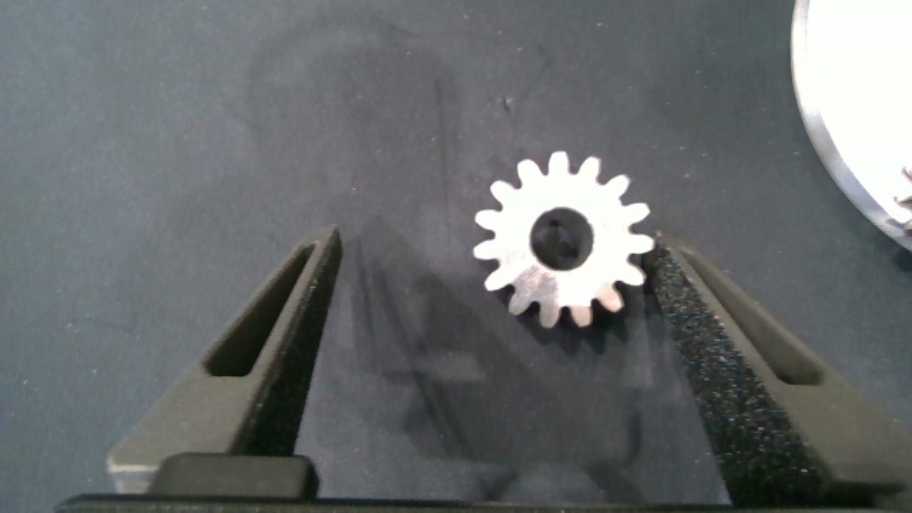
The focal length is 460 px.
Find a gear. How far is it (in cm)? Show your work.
Pixel: (562, 197)
Opposite edges: (495, 234), (651, 246)
Apparent size = √((651 − 495)² + (246 − 234)²) = 156 px
True size ≈ 3.7 cm
Distance = focal length × true size / apparent size = 460 × 3.7 / 156 = 10.9 cm
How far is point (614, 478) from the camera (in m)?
0.13
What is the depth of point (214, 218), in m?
0.14
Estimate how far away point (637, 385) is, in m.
0.13
